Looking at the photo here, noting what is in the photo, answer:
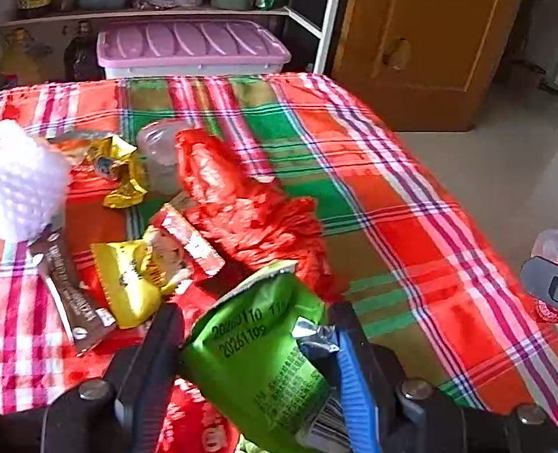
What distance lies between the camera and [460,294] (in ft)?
0.815

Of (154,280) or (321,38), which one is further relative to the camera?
(321,38)

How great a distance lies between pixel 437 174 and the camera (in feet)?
4.374

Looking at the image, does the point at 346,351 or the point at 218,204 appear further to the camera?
the point at 218,204

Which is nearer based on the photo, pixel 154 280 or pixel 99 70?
pixel 154 280

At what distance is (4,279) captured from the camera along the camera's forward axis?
0.193 meters

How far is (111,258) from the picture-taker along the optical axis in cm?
20.7

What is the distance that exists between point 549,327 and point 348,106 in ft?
0.983

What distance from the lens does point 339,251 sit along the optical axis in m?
0.261

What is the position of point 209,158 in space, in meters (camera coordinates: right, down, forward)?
(-0.038, -0.037, 0.218)

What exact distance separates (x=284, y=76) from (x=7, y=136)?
325 mm

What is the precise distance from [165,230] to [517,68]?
125.42 inches

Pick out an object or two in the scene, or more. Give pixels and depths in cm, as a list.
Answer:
- green snack bag (259,367): 9.7 cm

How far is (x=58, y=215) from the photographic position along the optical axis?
233 millimetres

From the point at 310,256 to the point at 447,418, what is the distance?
0.138 meters

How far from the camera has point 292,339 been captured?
0.102 meters

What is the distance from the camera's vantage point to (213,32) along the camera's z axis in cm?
108.5

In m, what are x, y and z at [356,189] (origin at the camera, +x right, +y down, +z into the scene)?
(0.061, -0.029, 0.313)
